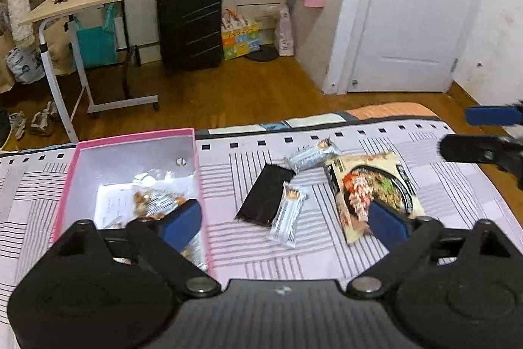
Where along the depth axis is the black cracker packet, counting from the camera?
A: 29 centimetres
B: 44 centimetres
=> B: 44 centimetres
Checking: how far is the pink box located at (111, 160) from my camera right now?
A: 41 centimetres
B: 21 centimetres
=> A: 41 centimetres
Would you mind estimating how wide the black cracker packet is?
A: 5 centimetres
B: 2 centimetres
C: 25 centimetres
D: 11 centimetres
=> A: 5 centimetres
